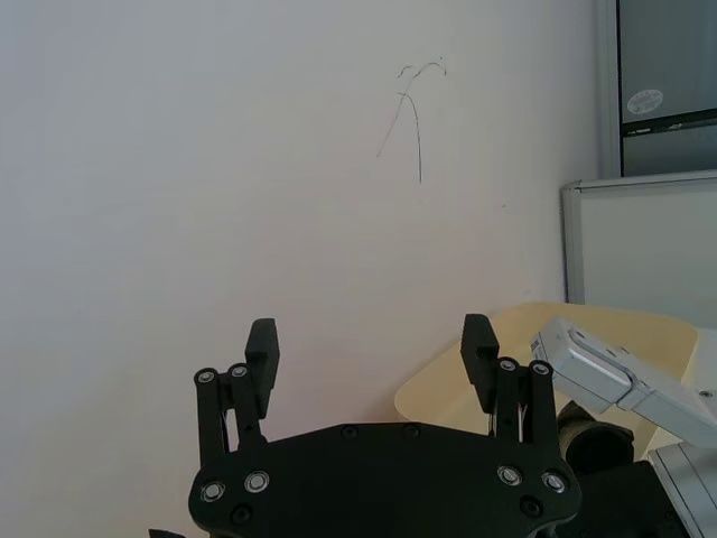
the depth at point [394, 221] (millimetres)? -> 531
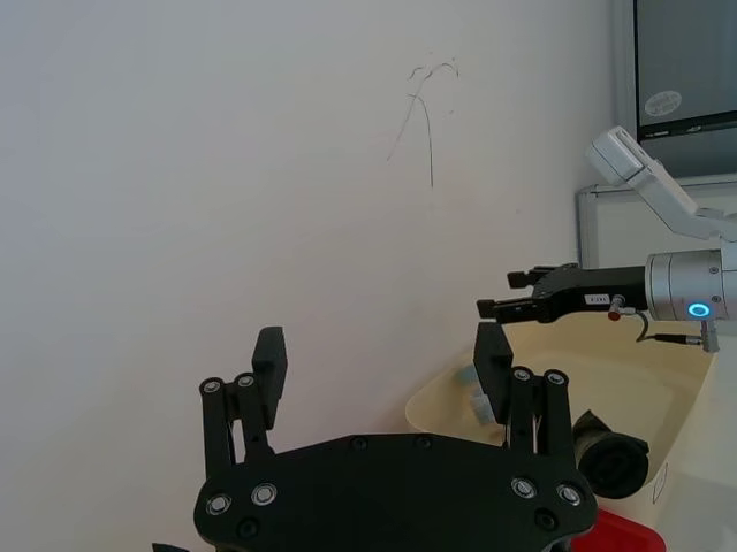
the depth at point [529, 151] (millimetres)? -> 730
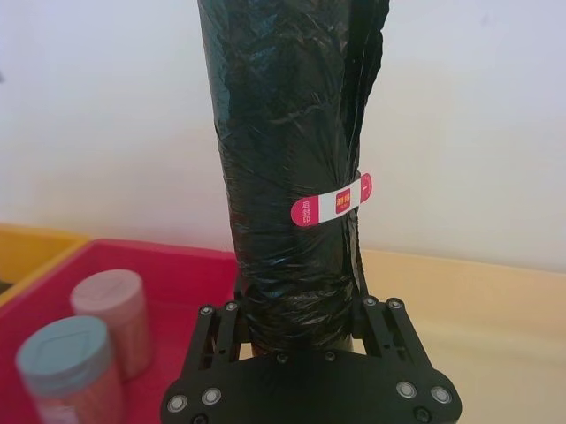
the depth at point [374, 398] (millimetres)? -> 99
